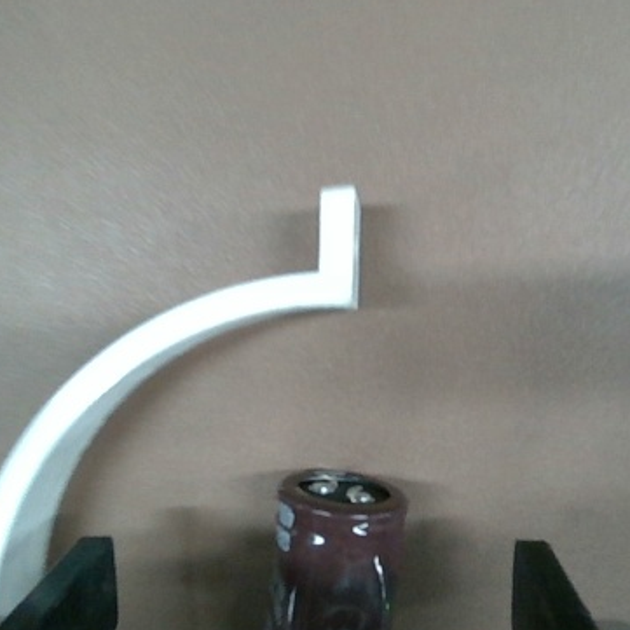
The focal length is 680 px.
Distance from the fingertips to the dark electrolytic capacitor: 2.2 cm.
